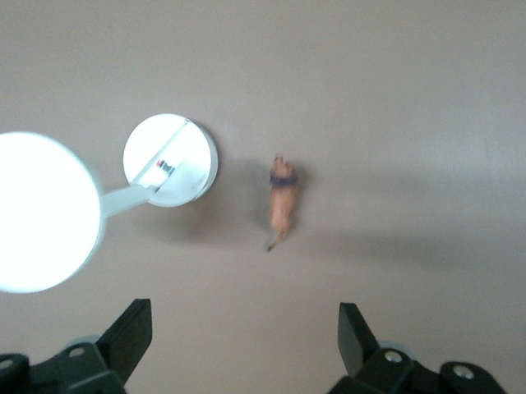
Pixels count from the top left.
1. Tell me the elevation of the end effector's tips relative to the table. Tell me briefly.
The drop is 0.278 m.
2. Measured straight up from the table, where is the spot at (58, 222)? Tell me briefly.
It's 0.220 m up.
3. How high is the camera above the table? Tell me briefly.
It's 0.432 m up.
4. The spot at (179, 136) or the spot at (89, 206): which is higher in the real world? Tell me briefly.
The spot at (89, 206) is higher.
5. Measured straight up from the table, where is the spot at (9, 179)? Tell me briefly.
It's 0.223 m up.
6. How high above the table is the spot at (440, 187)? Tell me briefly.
It's 0.000 m up.
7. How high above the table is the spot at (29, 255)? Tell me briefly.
It's 0.223 m up.
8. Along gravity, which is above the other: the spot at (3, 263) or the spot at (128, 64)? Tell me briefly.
The spot at (3, 263) is higher.
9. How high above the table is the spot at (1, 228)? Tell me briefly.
Its height is 0.225 m.
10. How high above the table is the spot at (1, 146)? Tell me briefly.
Its height is 0.223 m.
